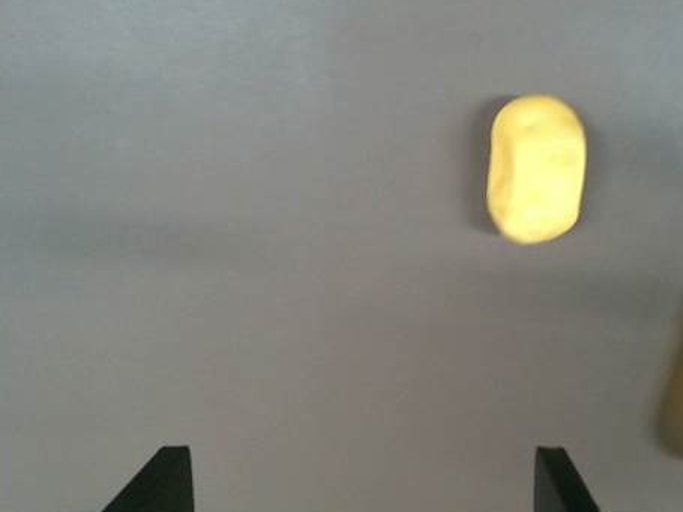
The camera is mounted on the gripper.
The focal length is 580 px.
the potato distance to camera = 36.4 centimetres
the potato breadth = 6.0 centimetres
the potato long side = 9.5 centimetres
